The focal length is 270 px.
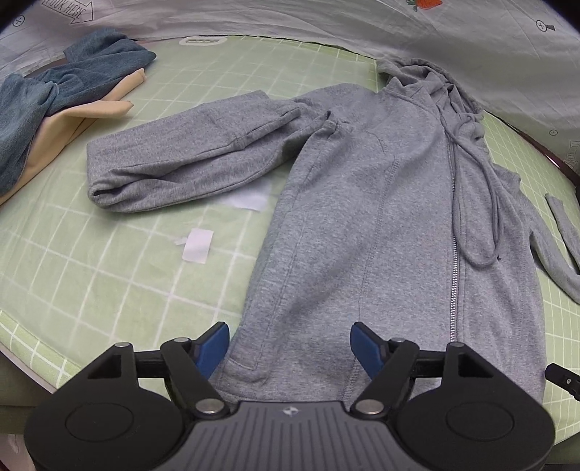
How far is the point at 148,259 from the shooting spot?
19.9cm

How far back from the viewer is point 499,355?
0.633ft

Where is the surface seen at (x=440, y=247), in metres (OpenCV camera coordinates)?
(0.146, -0.016, 0.233)

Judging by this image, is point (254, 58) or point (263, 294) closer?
point (263, 294)

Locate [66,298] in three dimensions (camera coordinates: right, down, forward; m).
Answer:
(-0.193, 0.030, 0.174)

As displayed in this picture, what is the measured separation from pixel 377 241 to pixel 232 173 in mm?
141

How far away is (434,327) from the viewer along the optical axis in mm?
198

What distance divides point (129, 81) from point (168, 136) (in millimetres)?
166

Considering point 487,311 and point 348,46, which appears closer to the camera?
point 487,311

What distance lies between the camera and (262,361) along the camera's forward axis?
0.15m

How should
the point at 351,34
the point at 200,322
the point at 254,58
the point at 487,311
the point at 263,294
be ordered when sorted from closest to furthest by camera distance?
the point at 263,294, the point at 200,322, the point at 487,311, the point at 254,58, the point at 351,34

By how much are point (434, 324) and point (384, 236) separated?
8.8 cm

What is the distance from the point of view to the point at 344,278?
19.9 cm

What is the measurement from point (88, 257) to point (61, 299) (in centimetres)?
4.7

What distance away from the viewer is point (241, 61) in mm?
343

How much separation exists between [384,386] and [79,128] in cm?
40.9

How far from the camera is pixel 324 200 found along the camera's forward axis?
0.21 metres

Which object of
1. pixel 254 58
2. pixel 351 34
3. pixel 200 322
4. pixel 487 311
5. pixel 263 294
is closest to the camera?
pixel 263 294

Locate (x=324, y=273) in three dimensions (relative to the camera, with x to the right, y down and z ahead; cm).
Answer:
(2.4, 0.7, 18.5)

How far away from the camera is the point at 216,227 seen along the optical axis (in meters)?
0.22

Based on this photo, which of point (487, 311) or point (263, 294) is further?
point (487, 311)

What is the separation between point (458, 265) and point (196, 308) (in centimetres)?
24.0

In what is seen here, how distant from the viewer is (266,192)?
0.24 m
